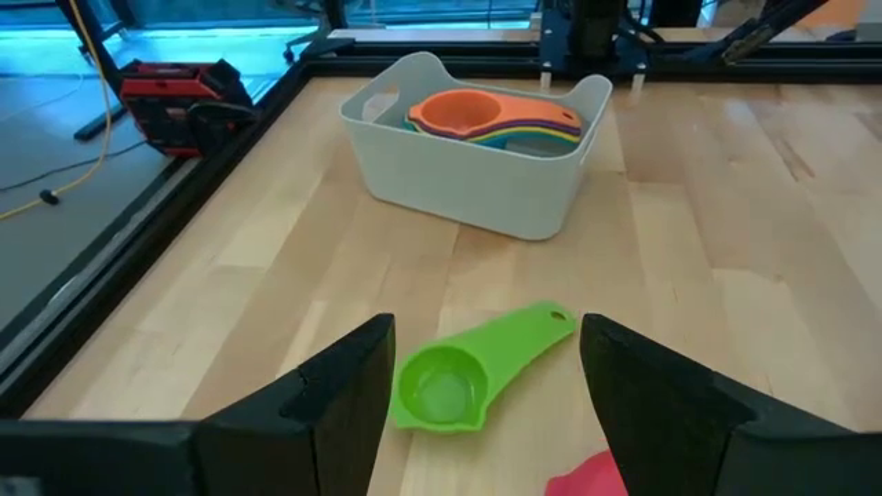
Along the approach vector, what's the offset from the TCP to the pale grey basket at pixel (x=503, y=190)? -> 8.6 inches
How far does the hand have to reach forward to get level with the green cup? -> 4.8 inches
Where does the green cup lie vertically with respect to the gripper's line of approach, according to the wrist camera? -> 4.0 inches down
